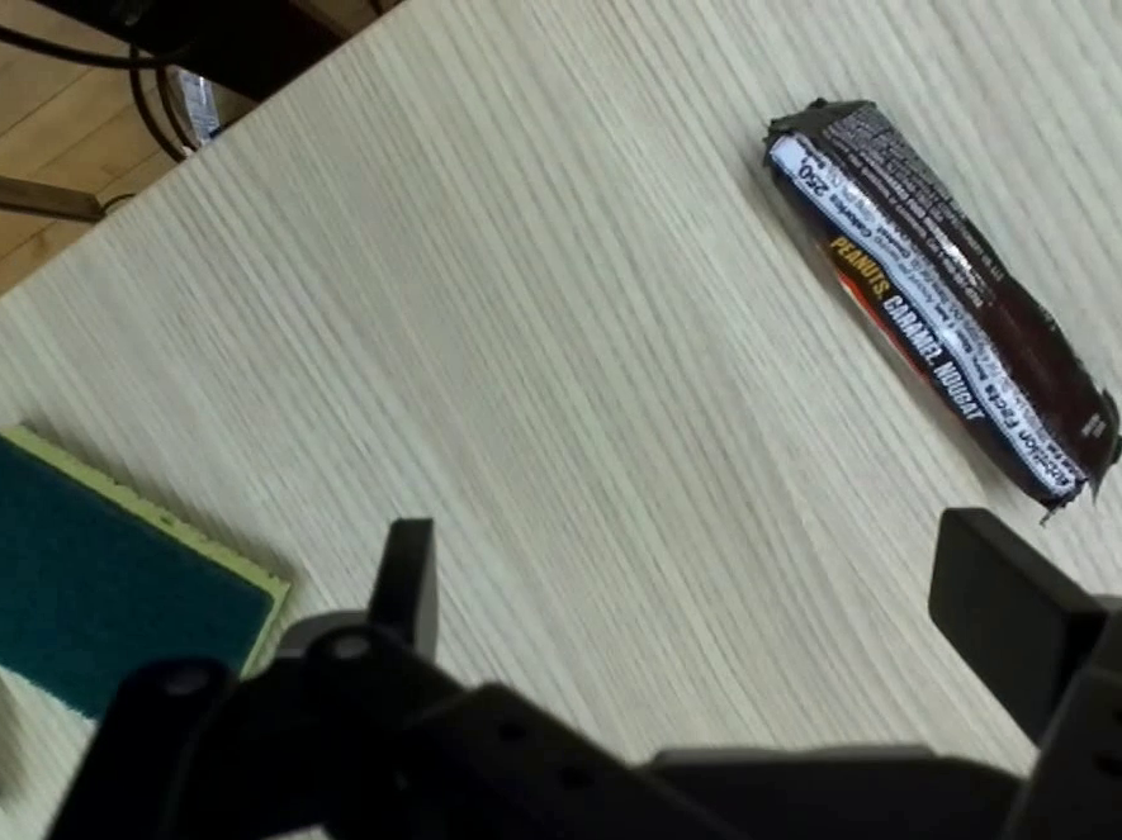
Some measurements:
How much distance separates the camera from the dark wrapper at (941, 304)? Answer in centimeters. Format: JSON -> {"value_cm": 23.0}
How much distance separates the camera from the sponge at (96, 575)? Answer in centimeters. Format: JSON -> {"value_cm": 29.3}
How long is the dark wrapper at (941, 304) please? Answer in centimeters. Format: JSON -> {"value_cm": 12.3}
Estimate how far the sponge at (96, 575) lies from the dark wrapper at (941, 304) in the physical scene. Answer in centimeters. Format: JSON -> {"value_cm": 25.7}
